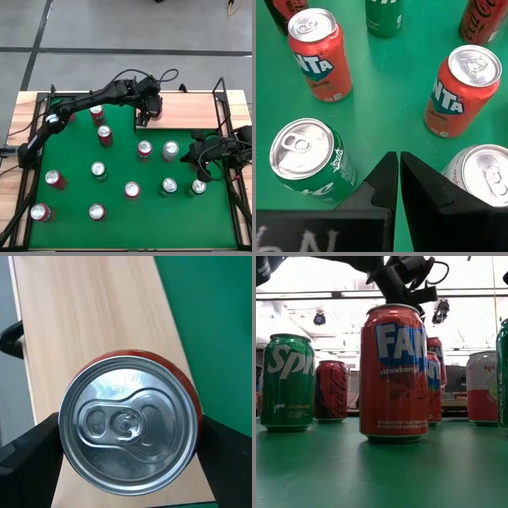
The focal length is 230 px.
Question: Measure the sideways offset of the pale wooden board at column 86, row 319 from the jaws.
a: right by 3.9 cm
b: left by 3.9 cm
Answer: b

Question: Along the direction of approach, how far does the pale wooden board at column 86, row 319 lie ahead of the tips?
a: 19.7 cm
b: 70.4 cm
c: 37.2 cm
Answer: a

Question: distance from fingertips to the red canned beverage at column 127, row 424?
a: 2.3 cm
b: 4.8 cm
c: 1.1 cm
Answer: a

